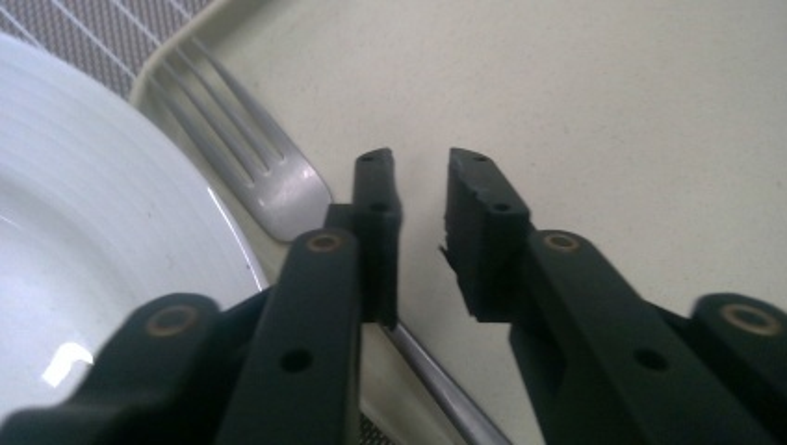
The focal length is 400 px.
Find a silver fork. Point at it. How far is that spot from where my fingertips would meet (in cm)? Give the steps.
Where the fingertips would meet: pixel (411, 205), depth ~ 10.8 cm
Silver fork: pixel (260, 164), depth ~ 12.4 cm
Forward = object depth - fingertip depth = 12.4 - 10.8 = 1.6 cm
Right of the fingertips ~ -4.6 cm
Down from the fingertips ~ -1.4 cm
Distance = sqrt(forward**2 + right**2 + down**2) = sqrt(1.6**2 + (-4.6)**2 + (-1.4)**2) = 5.1 cm
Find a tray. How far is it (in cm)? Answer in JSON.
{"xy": [615, 97], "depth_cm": 13.8}
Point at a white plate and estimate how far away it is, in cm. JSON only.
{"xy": [121, 236], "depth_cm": 9.6}
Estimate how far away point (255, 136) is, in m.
0.124
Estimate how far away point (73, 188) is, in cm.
9.6
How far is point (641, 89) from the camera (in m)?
0.140
